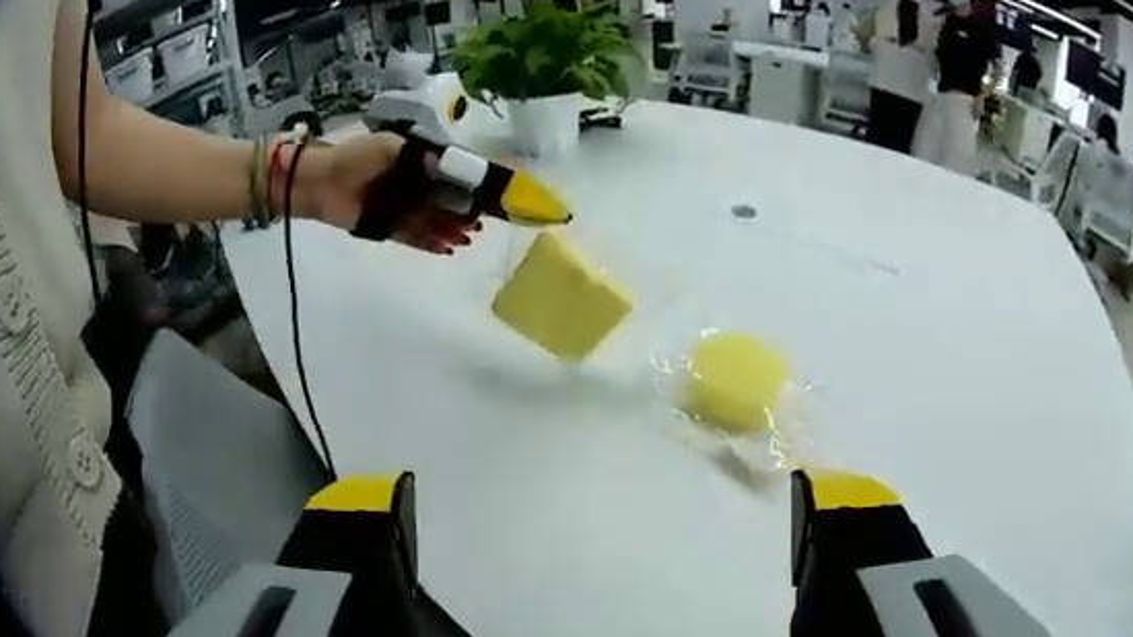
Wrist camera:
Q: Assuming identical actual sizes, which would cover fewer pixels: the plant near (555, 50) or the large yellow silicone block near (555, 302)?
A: the plant
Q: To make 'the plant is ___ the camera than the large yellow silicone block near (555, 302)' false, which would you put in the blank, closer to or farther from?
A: closer to
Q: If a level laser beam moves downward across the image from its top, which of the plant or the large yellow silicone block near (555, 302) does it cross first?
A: the plant
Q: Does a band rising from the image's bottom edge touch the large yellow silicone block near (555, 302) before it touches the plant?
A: yes
